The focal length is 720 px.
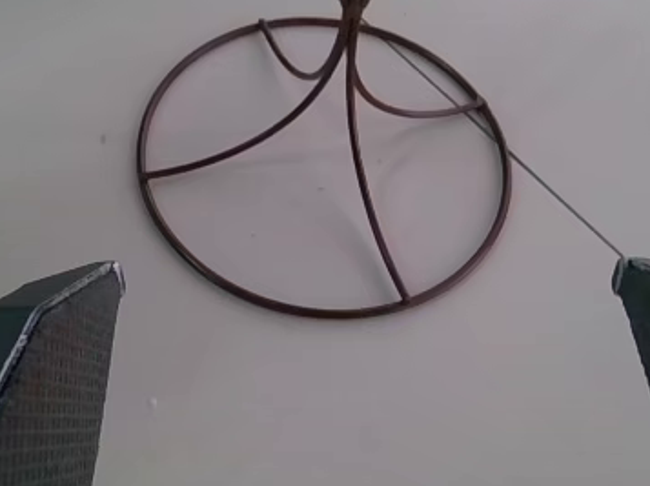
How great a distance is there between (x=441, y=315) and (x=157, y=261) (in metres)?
0.100

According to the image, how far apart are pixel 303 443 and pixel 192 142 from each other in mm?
120

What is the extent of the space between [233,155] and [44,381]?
8.13 inches

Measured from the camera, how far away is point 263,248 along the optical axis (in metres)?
0.254

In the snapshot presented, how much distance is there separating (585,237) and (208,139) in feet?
0.488

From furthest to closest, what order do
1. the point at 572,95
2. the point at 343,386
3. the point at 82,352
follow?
the point at 572,95 → the point at 343,386 → the point at 82,352

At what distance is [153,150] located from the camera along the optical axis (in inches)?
10.48

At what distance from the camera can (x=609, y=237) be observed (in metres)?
0.284

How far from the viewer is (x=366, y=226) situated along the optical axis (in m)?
0.267

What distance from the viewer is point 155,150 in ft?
0.873

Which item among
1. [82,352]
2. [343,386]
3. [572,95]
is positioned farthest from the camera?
[572,95]

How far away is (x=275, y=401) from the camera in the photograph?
227 mm

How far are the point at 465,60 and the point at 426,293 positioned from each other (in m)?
0.120

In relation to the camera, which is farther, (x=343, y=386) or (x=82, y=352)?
(x=343, y=386)

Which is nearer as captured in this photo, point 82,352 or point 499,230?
point 82,352

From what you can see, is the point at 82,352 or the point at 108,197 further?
the point at 108,197

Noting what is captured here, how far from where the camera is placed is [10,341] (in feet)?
0.225

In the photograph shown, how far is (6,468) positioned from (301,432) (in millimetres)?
167

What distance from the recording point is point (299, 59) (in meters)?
0.300

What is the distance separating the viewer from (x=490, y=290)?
262 mm

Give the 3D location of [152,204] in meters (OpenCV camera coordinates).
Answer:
(-0.062, -0.014, 0.252)

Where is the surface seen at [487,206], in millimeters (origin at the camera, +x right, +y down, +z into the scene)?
(62, -14, 282)

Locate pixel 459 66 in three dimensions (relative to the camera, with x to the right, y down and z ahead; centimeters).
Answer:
(5.8, -7.7, 31.7)
